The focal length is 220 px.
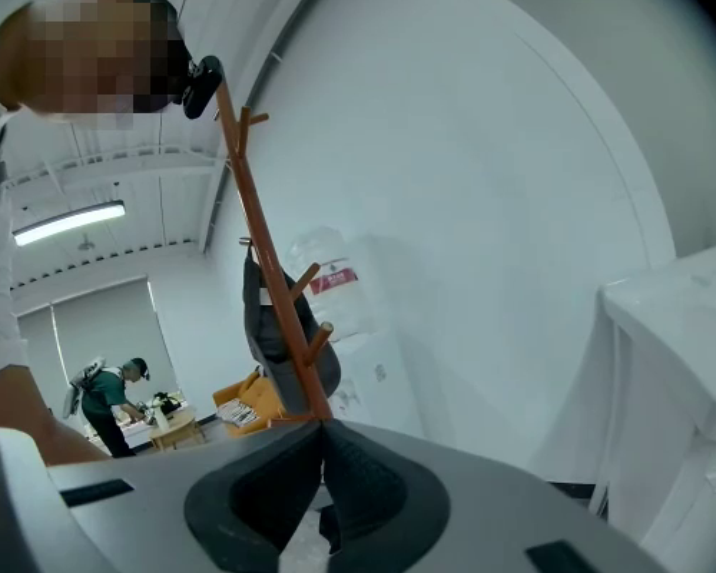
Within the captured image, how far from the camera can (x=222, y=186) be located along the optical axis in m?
2.177

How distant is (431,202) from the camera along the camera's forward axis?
2.436 ft

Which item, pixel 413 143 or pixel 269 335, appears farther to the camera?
pixel 413 143

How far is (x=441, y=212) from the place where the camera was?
725 millimetres

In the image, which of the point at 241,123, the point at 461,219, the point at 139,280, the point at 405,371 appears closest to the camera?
the point at 241,123

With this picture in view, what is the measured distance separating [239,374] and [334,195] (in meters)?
3.065

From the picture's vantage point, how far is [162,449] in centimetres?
112.6

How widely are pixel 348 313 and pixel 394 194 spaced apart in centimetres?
50.0

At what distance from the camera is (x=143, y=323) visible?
2.284 m

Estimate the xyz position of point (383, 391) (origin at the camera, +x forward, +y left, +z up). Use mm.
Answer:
(778, -106, -402)

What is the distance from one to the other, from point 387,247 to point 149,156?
2312mm

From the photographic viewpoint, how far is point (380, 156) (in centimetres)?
83.6

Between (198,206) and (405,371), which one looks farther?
(198,206)

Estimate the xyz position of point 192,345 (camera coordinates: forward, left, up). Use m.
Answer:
(2.614, 2.501, -0.867)

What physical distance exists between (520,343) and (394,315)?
0.488 metres

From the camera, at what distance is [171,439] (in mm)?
1223

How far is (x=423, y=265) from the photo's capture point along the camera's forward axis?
810 mm

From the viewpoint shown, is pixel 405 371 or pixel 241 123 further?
pixel 405 371

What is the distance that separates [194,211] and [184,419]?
8.700ft

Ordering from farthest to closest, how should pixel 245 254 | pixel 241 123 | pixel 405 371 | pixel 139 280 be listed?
pixel 139 280
pixel 245 254
pixel 405 371
pixel 241 123

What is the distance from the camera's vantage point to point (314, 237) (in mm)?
858

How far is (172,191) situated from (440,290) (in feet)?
9.528

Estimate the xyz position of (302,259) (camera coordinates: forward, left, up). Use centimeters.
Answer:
(85.7, 22.1, 11.1)
